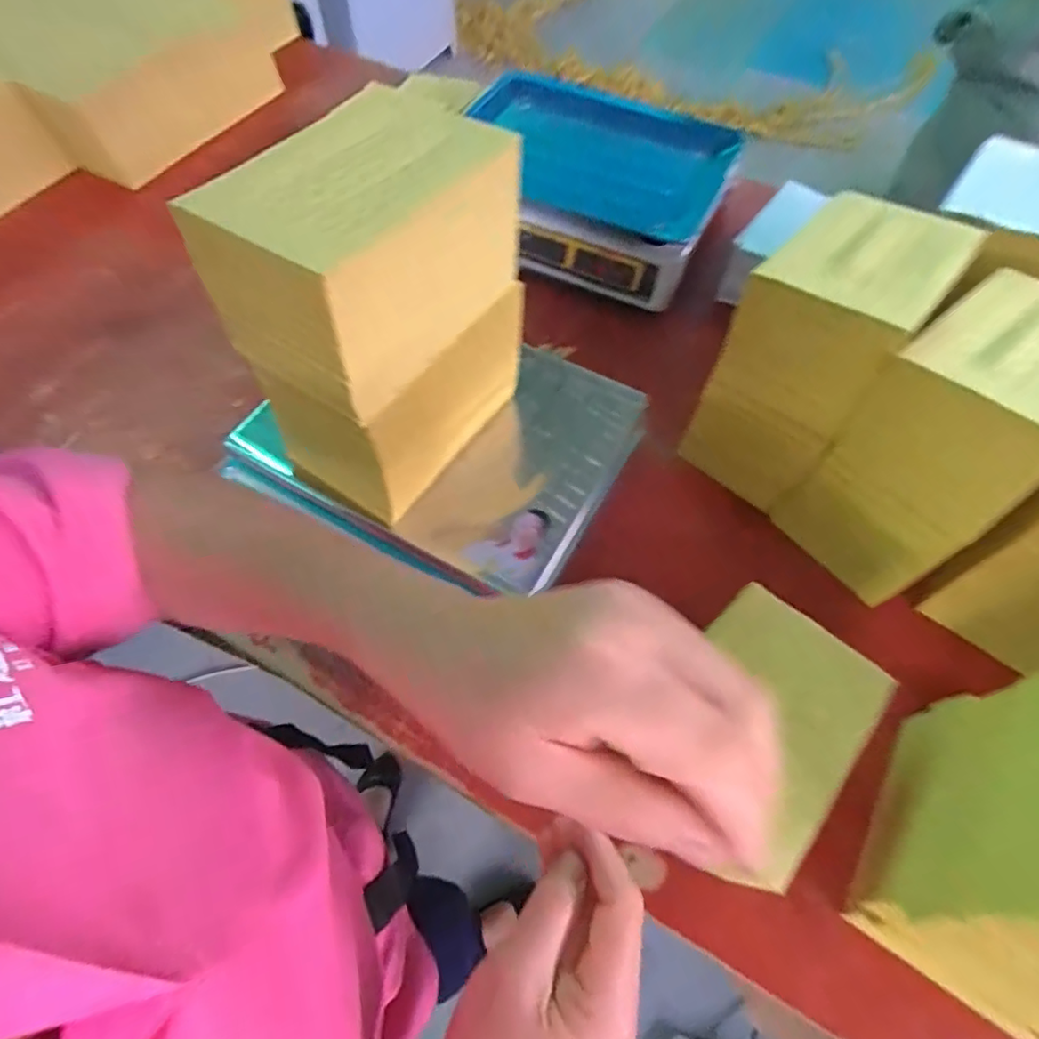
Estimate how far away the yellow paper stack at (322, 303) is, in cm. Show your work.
Edge pixels: (222, 174), (400, 520)
Physical span ≈ 27.4 cm
Apparent span = √((400 − 222)² + (520 − 174)²) = 389 px
Focal length ≈ 560 px
Distance = focal length × physical span / apparent span = 560 × 27.4 / 389 = 39.4 cm
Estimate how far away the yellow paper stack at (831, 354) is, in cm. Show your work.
Edge pixels: (911, 208), (703, 472)
Physical span ≈ 30.6 cm
Apparent span = √((911 − 703)² + (472 − 208)²) = 336 px
Distance = focal length × physical span / apparent span = 560 × 30.6 / 336 = 51.0 cm
